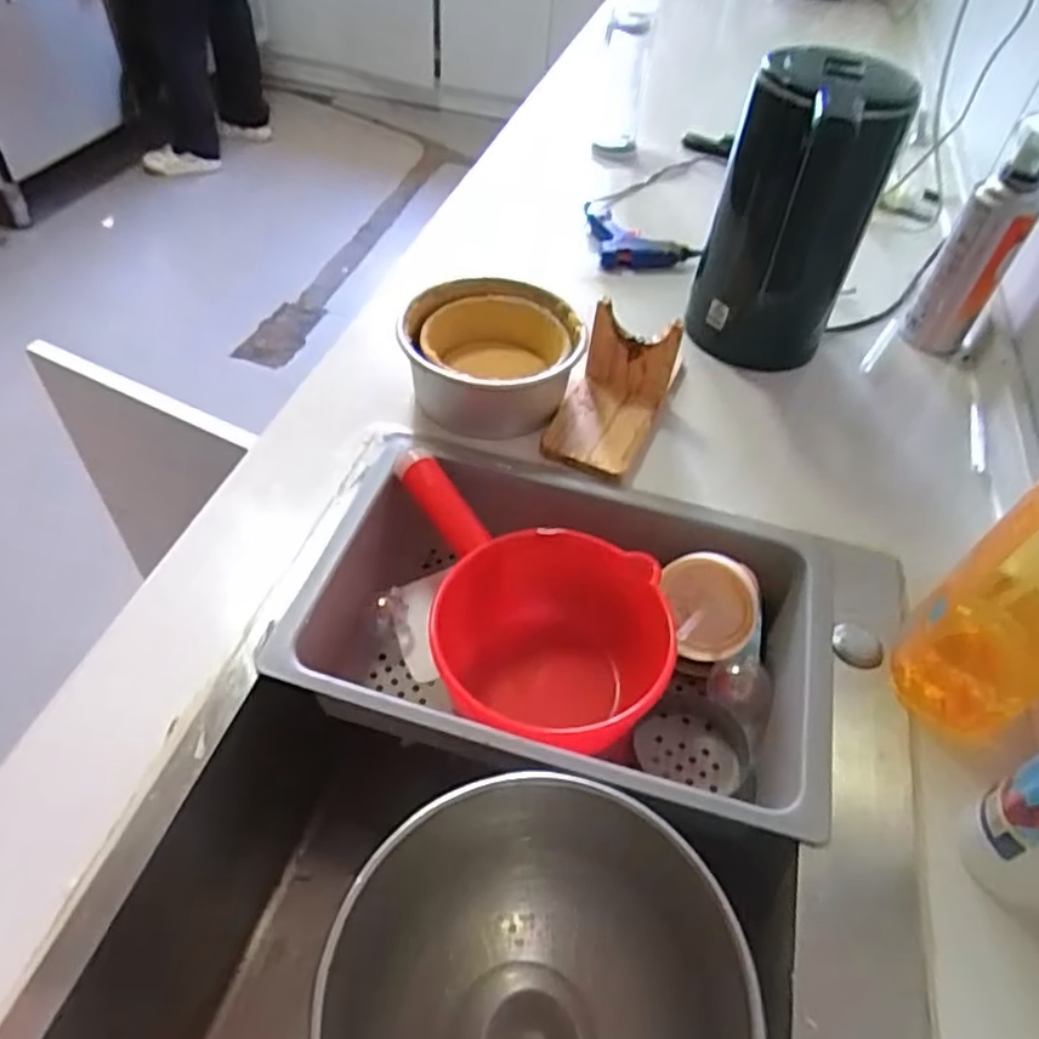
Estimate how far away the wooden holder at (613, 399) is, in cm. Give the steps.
Edge pixels: (676, 321), (609, 479)
Real size ≈ 15.1 cm
Apparent size = √((676 − 609)² + (479 − 321)²) = 172 px
Focal length ≈ 750 px
Depth = focal length × real size / apparent size = 750 × 15.1 / 172 = 65.8 cm
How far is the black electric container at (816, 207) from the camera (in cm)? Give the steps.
Edge pixels: (851, 50), (720, 361)
Real size ≈ 30.7 cm
Apparent size = √((851 − 720)² + (361 − 50)²) = 337 px
Depth = focal length × real size / apparent size = 750 × 30.7 / 337 = 68.3 cm
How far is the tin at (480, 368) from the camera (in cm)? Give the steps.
Edge pixels: (397, 339), (586, 339)
Real size ≈ 17.5 cm
Apparent size = 586 − 397 = 189 px
Depth = focal length × real size / apparent size = 750 × 17.5 / 189 = 69.4 cm
